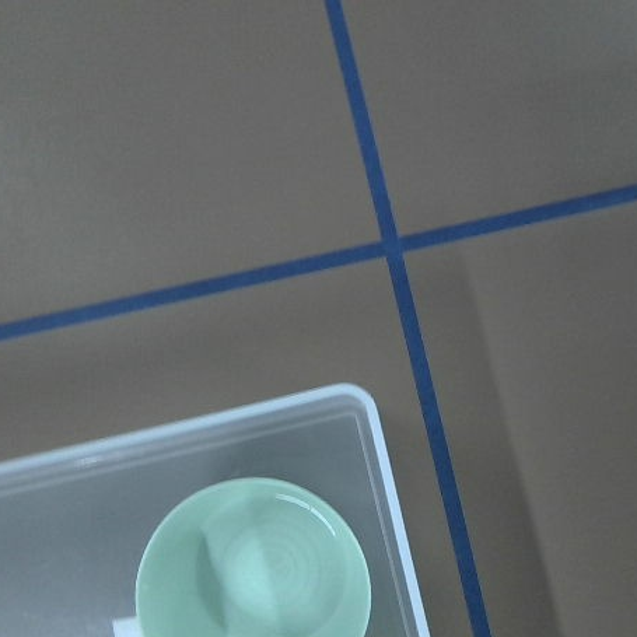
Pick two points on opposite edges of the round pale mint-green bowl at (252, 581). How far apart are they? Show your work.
Physical span ~ 12.1 cm
Edges: (137, 574), (367, 574)
Apparent span = 367 - 137 = 230 px
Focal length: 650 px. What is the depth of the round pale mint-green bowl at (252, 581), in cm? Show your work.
Depth = focal length * physical span / apparent span = 650 * 12.1 / 230 = 34.2 cm
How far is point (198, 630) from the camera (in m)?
0.358
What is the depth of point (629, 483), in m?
0.381
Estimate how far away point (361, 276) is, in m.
0.396
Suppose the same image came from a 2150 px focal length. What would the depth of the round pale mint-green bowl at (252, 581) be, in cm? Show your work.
Depth = focal length * physical span / apparent span = 2150 * 12.1 / 230 = 113.1 cm
